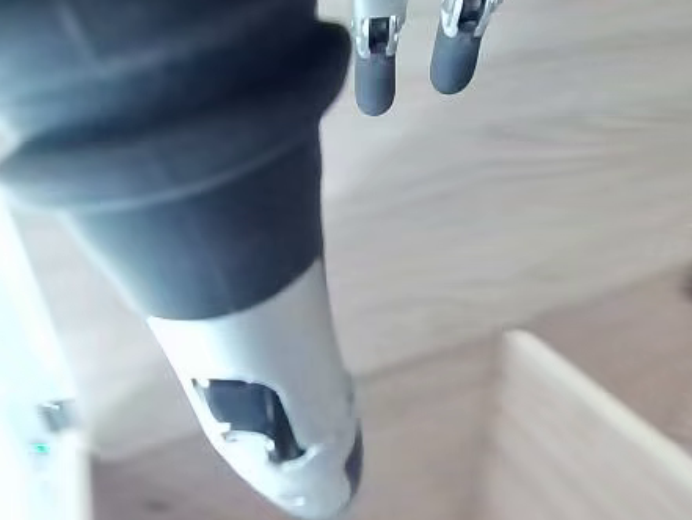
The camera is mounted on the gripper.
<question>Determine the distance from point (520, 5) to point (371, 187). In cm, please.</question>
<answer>17.3 cm.</answer>
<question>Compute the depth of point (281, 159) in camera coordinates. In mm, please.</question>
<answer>63 mm.</answer>
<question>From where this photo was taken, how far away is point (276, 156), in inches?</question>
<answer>2.5 in.</answer>
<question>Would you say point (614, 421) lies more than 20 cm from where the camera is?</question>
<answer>Yes.</answer>
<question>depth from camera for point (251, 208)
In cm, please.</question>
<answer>6.3 cm.</answer>
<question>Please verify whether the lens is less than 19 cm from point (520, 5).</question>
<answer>No.</answer>
